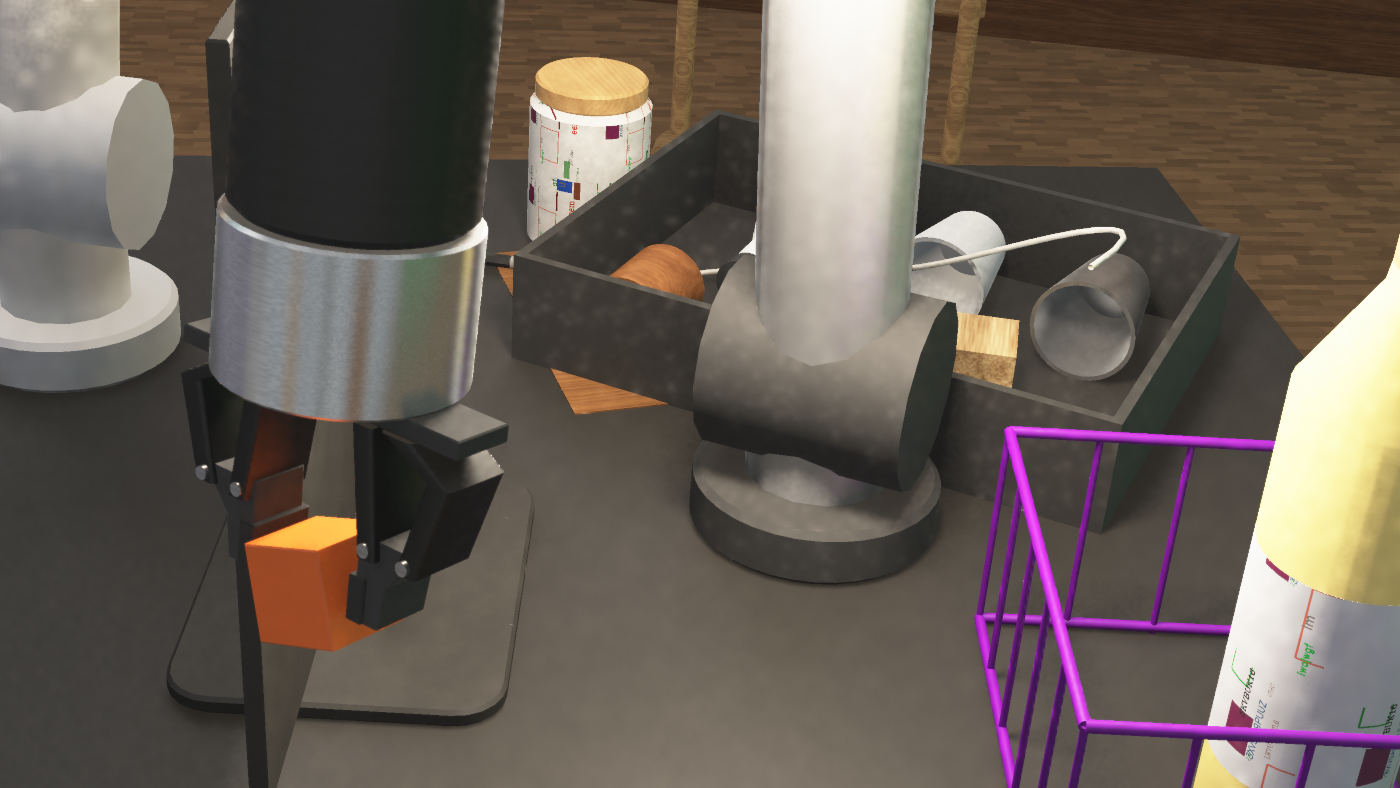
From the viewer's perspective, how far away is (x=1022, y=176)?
1652 millimetres

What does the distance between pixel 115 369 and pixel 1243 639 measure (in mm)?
708

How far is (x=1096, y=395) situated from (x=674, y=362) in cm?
28.3

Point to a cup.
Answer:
(1091,318)

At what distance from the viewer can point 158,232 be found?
4.791 ft

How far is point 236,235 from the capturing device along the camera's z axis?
0.551 meters

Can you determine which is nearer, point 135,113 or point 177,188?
point 135,113

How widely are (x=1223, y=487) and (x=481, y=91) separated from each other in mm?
808

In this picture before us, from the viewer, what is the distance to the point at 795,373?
1089mm

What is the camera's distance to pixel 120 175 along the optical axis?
3.975 ft

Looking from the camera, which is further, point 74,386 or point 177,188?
point 177,188

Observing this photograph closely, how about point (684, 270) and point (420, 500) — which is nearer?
point (420, 500)

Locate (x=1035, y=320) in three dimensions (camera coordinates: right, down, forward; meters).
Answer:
(0.222, -0.049, 1.347)

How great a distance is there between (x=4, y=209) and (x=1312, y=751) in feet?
2.651

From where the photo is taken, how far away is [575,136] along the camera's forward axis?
4.622ft

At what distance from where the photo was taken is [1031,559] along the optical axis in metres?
0.968

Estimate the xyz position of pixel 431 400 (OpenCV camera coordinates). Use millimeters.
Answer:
(-75, 2, 570)

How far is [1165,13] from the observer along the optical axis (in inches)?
181.17
